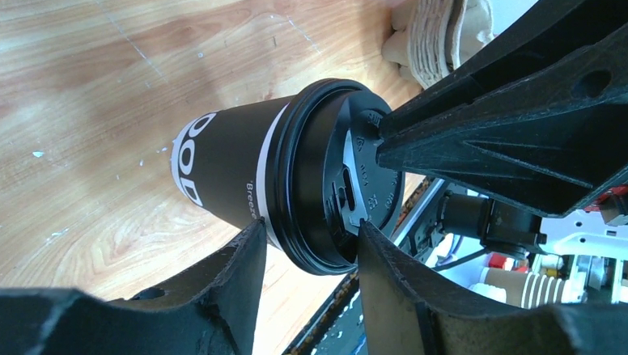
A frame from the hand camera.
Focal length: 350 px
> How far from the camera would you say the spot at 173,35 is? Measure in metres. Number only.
0.205
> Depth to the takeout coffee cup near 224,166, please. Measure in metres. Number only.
0.163
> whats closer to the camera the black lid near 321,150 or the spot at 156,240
black lid near 321,150
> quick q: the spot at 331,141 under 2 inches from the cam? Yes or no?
No.
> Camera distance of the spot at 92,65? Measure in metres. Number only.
0.176
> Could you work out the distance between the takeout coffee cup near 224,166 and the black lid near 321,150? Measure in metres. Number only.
0.055
